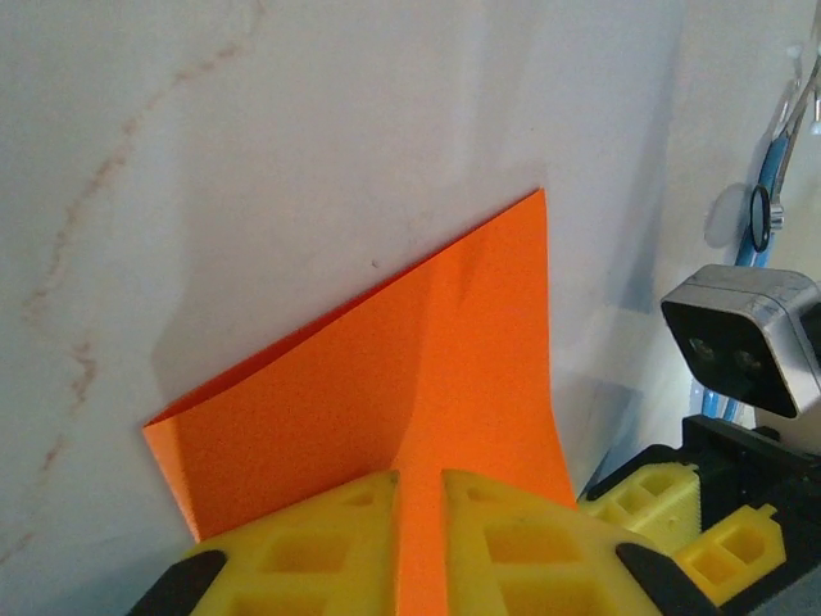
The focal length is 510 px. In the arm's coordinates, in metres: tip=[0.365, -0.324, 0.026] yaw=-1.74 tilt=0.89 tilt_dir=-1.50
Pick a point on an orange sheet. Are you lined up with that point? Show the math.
Orange sheet: at (423, 379)
Going straight down, the gripper lands at: (390, 480)
Gap right in the image ≈ 0.010 m
Gap up in the image ≈ 0.019 m
Image right, in the arm's axes = (cos(yaw), sin(yaw)) = (cos(-1.74), sin(-1.74)) = (-0.168, -0.986)
Image up, in the arm's axes = (-sin(yaw), cos(yaw)) = (0.986, -0.168)
Move = gap right · image right + gap up · image up = 0.010 · (-0.168, -0.986) + 0.019 · (0.986, -0.168) = (0.017, -0.013) m
Goal = tip + move = (0.365, -0.324) + (0.017, -0.013) = (0.382, -0.337) m
Distance to move = √(0.017² + (-0.013)²) = 0.021 m
Lined up (within 0.02 m)? 0.021 ≥ 0.02, so no
